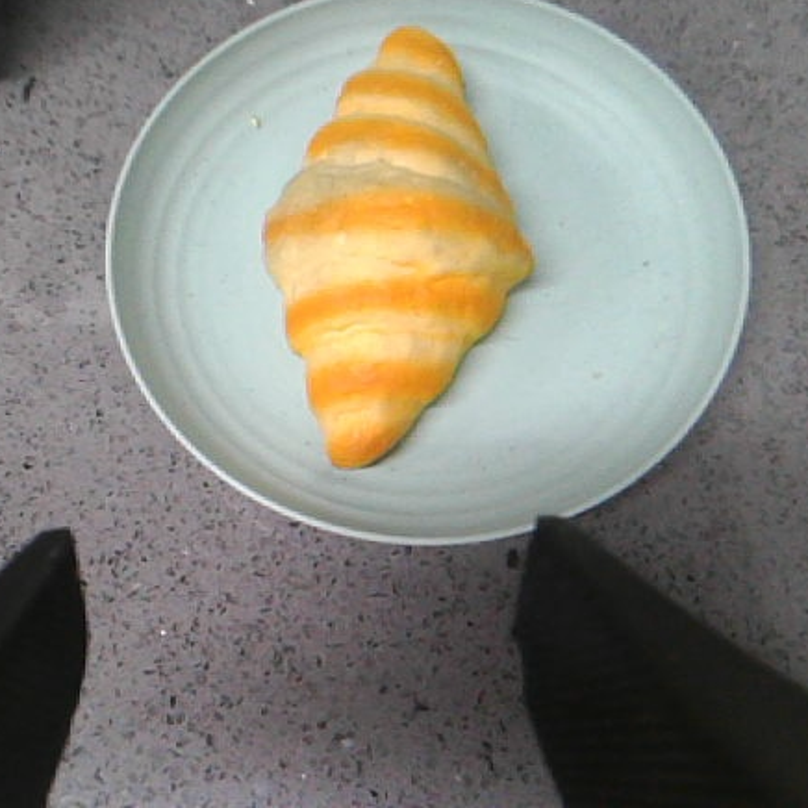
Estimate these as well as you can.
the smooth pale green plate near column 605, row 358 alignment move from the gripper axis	97 mm to the right / 37 mm down
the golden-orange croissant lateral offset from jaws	28 mm to the right
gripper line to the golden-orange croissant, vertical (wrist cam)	3 mm up
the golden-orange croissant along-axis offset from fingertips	159 mm
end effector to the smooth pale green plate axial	174 mm
